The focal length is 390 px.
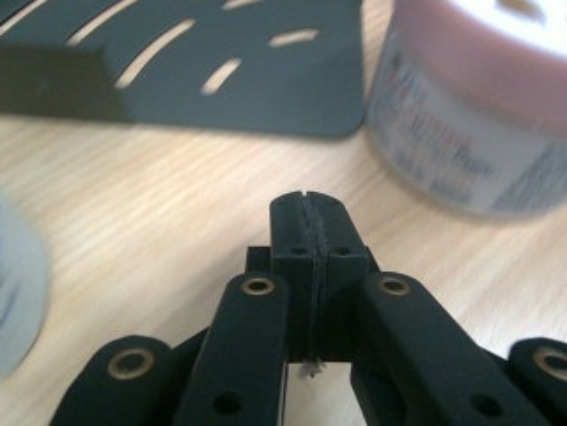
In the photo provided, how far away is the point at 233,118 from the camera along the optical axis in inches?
6.56

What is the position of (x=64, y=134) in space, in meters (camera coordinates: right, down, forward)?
(-0.094, -0.034, 0.161)

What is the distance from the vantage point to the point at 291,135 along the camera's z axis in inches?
6.46

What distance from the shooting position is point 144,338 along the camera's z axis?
6.0cm

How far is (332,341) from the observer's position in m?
0.082

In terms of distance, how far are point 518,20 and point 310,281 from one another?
83 mm

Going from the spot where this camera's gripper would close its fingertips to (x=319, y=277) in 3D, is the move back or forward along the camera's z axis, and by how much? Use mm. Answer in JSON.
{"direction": "back", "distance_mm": 36}

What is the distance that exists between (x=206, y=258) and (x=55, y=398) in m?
0.062

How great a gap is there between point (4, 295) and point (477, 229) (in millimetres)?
157

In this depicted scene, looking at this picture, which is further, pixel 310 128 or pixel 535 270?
pixel 310 128

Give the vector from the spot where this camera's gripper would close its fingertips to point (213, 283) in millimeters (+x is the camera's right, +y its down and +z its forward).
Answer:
(-29, 16, 18)

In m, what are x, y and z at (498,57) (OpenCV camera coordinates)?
(0.054, -0.039, 0.098)

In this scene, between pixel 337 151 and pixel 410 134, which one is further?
pixel 337 151

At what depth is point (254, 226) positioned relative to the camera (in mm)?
143

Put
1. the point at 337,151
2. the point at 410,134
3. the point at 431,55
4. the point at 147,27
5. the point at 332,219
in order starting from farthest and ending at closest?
the point at 147,27 → the point at 337,151 → the point at 410,134 → the point at 431,55 → the point at 332,219

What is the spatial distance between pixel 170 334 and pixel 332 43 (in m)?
0.155

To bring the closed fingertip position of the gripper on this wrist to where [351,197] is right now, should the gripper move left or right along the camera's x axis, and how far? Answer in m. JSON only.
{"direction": "right", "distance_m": 0.021}

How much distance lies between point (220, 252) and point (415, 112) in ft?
0.268

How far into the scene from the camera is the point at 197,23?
0.200m

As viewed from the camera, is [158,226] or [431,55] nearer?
[431,55]

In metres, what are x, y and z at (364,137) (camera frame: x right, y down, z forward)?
(0.034, -0.032, 0.166)

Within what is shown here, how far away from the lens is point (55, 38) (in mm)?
191

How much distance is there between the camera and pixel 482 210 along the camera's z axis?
0.468 ft

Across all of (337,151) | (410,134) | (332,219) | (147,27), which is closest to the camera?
(332,219)

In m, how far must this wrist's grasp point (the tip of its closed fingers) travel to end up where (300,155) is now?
0.056

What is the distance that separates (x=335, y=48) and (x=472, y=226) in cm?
10.7

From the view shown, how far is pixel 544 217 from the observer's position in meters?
0.150
